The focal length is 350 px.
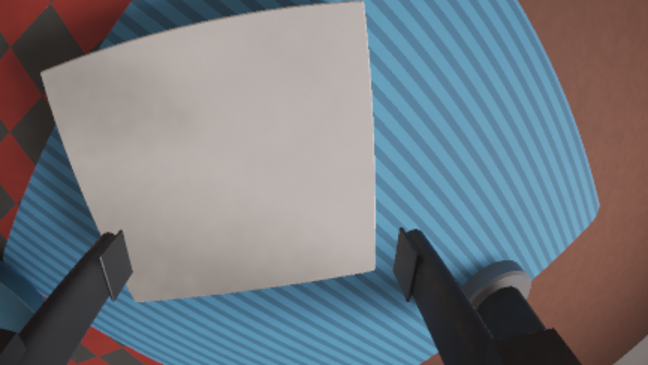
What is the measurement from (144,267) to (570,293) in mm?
2315

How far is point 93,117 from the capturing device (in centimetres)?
14.6

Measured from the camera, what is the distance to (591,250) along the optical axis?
155.3cm

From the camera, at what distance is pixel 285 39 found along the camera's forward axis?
14.9 cm

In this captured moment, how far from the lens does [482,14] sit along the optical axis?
0.204 metres

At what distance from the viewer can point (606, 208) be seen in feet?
4.676

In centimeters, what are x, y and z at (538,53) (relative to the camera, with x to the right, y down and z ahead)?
(16.6, -9.9, 22.2)

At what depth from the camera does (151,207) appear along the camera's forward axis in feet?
0.570

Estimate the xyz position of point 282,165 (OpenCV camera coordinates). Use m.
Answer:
(-0.021, -0.009, 0.176)

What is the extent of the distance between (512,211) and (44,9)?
15.52 inches

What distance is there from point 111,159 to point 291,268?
0.122 meters

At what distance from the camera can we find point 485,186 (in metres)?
0.267

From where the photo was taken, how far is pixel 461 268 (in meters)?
0.306
